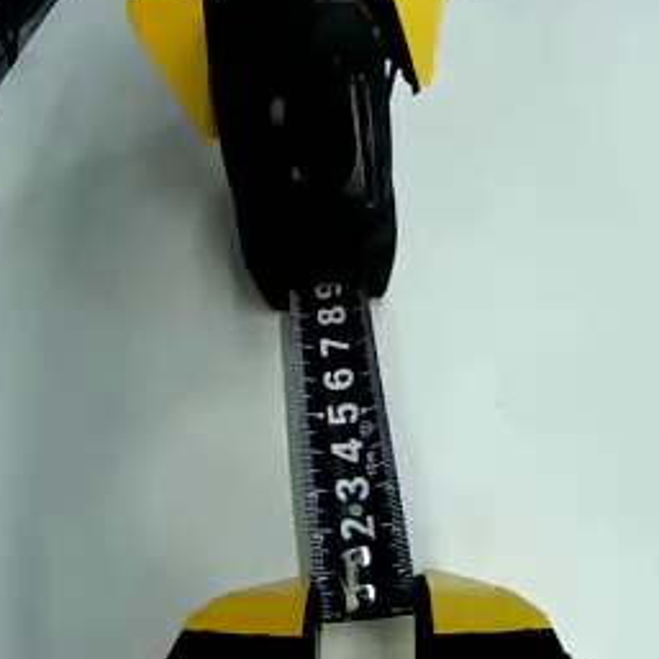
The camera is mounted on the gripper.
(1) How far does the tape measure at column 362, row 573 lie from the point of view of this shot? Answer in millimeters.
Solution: 117 millimeters.
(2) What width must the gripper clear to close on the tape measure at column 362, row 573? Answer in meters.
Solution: 0.024 meters.
